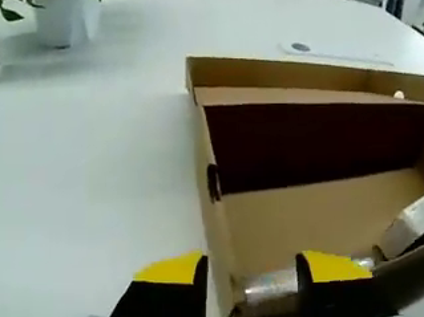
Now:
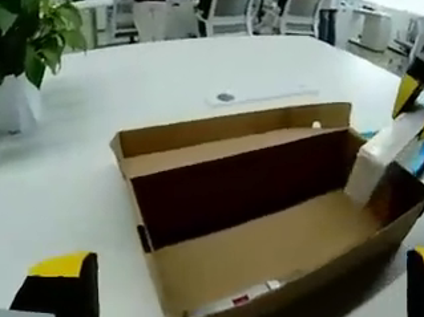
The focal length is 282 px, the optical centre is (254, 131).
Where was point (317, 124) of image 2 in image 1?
[400, 94]
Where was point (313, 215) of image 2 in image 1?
[384, 190]
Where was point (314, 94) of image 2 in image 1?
[390, 65]
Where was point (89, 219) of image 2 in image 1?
[135, 149]
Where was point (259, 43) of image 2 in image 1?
[333, 3]
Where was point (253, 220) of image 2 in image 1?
[323, 183]
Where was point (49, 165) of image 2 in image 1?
[97, 84]
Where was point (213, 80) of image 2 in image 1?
[286, 29]
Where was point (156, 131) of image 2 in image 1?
[228, 65]
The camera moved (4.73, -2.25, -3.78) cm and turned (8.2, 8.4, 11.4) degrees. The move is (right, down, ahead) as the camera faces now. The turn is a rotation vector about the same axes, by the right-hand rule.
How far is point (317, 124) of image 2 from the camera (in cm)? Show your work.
Match in image 1: (400, 94)
Lens distortion: too large to triangulate
Estimated depth ≈ 45.0 cm
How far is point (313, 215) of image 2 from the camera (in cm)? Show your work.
Match in image 1: (384, 190)
Lens distortion: too large to triangulate
Estimated depth ≈ 34.5 cm
